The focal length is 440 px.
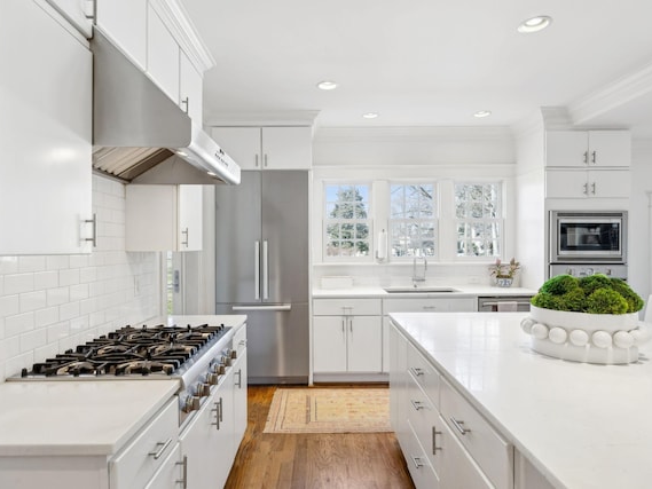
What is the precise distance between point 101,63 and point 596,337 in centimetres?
201

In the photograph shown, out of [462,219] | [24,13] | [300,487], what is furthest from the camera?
[462,219]

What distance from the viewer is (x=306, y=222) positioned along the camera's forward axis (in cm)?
411

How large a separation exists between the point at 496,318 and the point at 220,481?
1.76m

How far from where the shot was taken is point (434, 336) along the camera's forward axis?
2.17 m

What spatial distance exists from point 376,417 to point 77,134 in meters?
2.85

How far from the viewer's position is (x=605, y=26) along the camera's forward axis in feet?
8.48

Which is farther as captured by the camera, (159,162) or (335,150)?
(335,150)

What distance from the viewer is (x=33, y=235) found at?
3.93 feet

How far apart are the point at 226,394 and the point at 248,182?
2304 millimetres

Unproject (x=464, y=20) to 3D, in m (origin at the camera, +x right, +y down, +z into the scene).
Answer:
(0.77, -1.25, 2.49)

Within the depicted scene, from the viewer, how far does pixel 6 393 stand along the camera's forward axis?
4.54 ft

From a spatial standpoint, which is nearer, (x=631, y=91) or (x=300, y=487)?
(x=300, y=487)

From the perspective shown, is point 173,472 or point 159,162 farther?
point 159,162

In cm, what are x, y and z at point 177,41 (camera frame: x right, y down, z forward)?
(-82, -111, 241)

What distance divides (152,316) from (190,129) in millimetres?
1796

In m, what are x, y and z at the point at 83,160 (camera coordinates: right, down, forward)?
(-0.81, -0.28, 1.46)

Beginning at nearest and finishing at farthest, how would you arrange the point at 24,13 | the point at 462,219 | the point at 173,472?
the point at 24,13
the point at 173,472
the point at 462,219

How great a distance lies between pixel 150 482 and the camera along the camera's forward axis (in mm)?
1273

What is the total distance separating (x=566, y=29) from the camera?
8.56 ft

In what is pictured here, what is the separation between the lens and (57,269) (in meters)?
1.85

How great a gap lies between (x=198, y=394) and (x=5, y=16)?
53.5 inches

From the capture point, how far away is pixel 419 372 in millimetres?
2060
